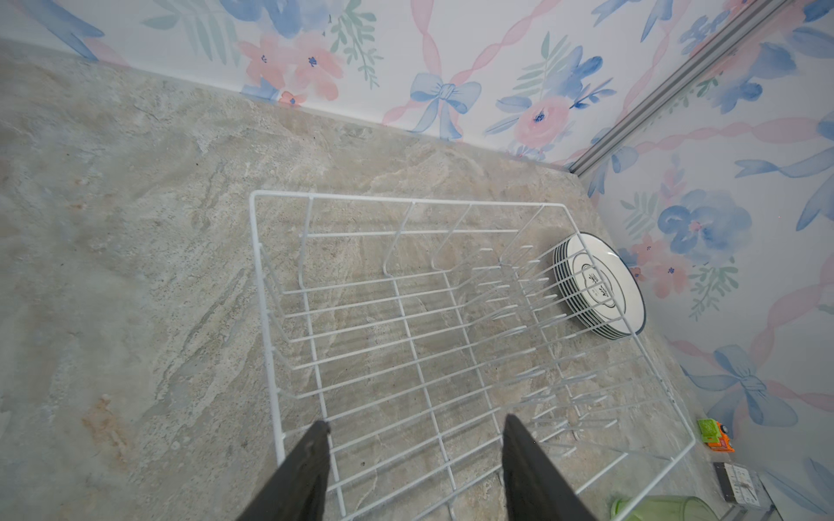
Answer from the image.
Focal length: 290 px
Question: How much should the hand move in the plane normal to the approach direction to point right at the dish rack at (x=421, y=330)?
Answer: 18 mm to the right / 156 mm down.

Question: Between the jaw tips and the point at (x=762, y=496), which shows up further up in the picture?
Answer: The jaw tips.

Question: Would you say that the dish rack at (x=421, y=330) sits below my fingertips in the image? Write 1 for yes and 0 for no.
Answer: 0.

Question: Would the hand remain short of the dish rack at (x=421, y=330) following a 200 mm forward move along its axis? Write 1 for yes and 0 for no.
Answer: 1

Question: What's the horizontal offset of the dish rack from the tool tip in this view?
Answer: 18 mm to the right.

